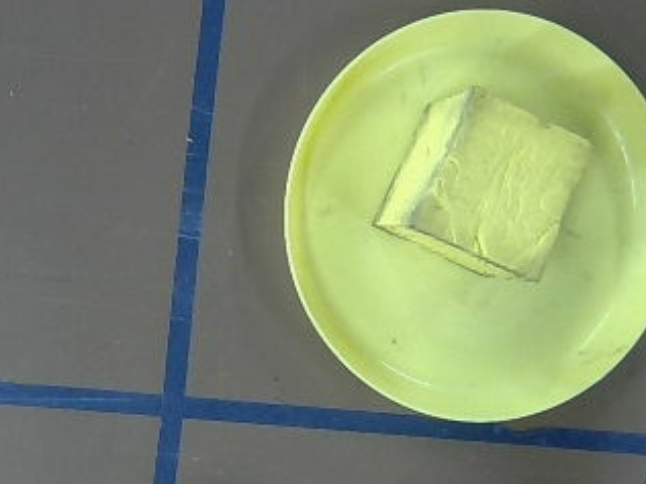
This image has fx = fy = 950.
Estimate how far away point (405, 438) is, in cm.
44.0
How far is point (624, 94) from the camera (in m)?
0.431
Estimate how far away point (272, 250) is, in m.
0.428
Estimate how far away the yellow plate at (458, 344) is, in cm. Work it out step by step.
Physical span ≈ 18.4 cm
Edges: (481, 11), (481, 419)
Span in the image = 419 - 11 = 408 px
Depth = focal length × physical span / span in the image = 950 × 18.4 / 408 = 42.8 cm
